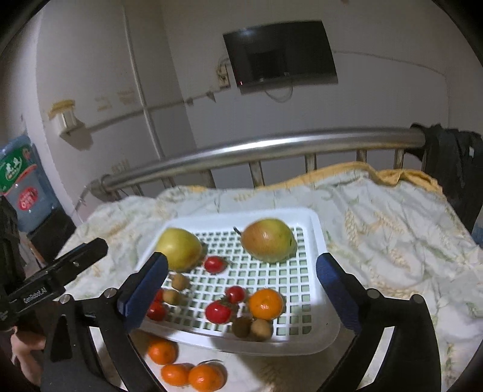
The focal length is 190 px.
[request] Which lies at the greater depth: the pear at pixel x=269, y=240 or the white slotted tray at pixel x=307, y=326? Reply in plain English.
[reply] Between the pear at pixel x=269, y=240 and the white slotted tray at pixel x=307, y=326, the one lying at greater depth is the pear.
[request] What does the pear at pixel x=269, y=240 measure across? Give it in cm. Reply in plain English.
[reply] In reality, the pear at pixel x=269, y=240 is 7 cm wide.
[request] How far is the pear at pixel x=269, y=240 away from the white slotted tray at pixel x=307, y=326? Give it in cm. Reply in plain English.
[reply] Measured in 3D, the distance from the pear at pixel x=269, y=240 to the white slotted tray at pixel x=307, y=326 is 13 cm.
